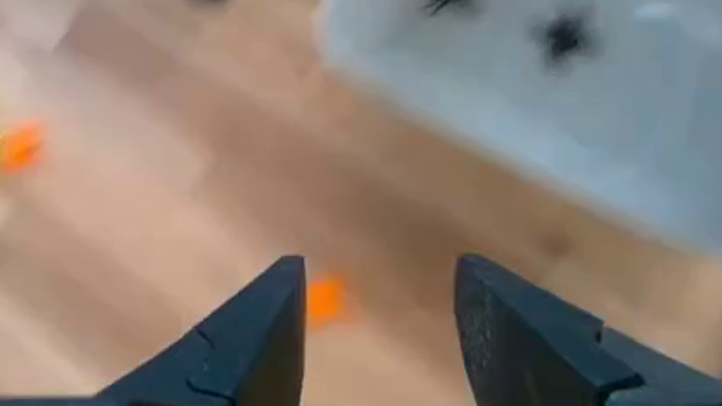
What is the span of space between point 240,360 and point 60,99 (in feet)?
0.988

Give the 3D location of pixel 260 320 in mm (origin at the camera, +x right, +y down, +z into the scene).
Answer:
(-13, 16, 76)

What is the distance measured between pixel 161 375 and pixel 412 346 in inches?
8.86

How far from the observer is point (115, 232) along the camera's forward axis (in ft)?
0.984

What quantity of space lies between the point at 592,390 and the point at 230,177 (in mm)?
253

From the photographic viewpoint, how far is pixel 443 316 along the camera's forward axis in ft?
0.904

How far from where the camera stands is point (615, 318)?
0.266m

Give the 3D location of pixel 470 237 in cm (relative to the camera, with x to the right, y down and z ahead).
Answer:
(5.2, 1.6, 27.8)

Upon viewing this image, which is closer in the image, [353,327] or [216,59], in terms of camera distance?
[353,327]

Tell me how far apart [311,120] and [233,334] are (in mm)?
229

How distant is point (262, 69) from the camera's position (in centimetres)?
29.9

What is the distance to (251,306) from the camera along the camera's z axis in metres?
0.081

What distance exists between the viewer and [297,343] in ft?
0.300

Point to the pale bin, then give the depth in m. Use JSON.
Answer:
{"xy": [676, 147], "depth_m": 0.268}

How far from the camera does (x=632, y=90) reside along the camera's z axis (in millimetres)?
273

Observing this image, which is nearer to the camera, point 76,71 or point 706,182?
point 706,182

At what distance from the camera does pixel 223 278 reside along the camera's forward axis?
0.953 feet
